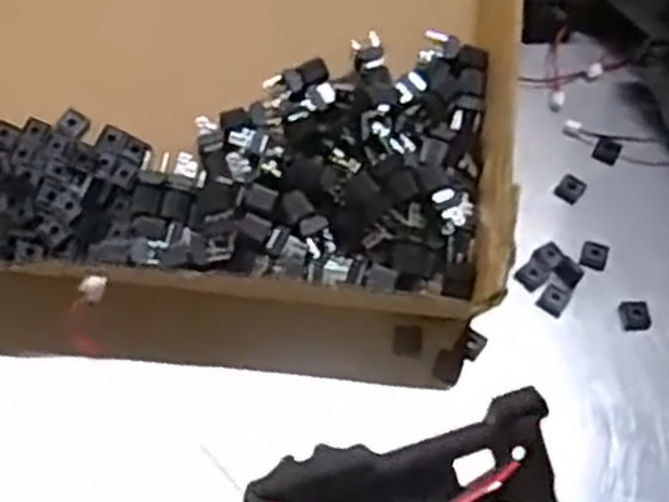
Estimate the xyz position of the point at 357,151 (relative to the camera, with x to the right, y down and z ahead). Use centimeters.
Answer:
(1.1, -4.8, 45.9)

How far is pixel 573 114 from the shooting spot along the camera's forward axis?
53.6 centimetres

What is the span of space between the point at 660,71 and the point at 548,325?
0.173m

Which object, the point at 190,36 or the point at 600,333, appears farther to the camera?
the point at 190,36

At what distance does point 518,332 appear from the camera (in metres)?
0.468

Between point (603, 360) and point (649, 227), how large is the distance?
84mm

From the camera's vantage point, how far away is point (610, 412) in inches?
17.75

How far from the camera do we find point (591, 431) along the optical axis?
44.4cm

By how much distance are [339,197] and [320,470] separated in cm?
17.1

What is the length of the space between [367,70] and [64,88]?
0.242 m

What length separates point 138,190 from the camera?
18.18 inches

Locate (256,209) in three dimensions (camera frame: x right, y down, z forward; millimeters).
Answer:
(-37, -20, 445)

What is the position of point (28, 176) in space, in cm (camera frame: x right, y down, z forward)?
(-15.2, -3.7, 46.4)

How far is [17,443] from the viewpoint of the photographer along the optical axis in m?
0.413

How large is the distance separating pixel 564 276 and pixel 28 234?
26.3 cm

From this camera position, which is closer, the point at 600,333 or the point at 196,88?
the point at 600,333

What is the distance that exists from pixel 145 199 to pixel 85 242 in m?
0.036

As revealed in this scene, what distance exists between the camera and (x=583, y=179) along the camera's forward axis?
51.7 centimetres

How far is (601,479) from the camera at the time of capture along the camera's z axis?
433 millimetres

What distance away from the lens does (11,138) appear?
1.548 ft
